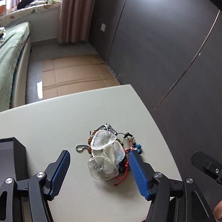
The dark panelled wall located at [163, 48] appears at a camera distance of 55.7 cm.
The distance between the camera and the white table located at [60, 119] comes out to 25.0 cm.
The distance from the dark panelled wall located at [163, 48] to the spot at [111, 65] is 64.8 cm.
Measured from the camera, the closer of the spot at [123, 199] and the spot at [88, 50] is the spot at [123, 199].
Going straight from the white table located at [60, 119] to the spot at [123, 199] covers 22.7 cm.
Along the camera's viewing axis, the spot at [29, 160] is 17.4 cm out.
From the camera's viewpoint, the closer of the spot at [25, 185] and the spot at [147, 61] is the spot at [25, 185].
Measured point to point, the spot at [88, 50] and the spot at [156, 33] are 100.3 cm apart.
